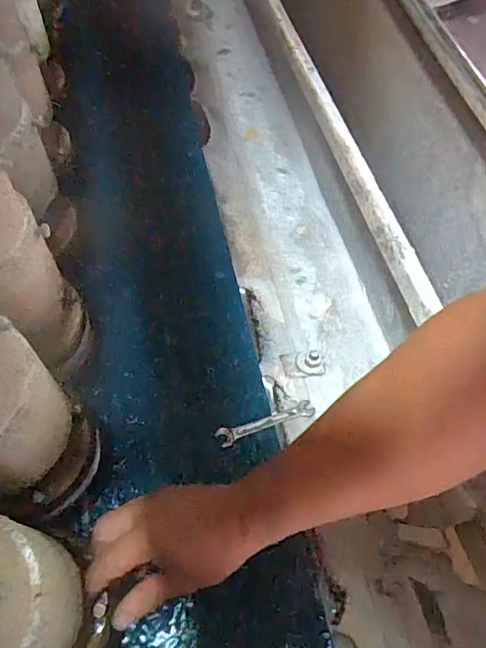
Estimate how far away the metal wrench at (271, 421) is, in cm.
55.9
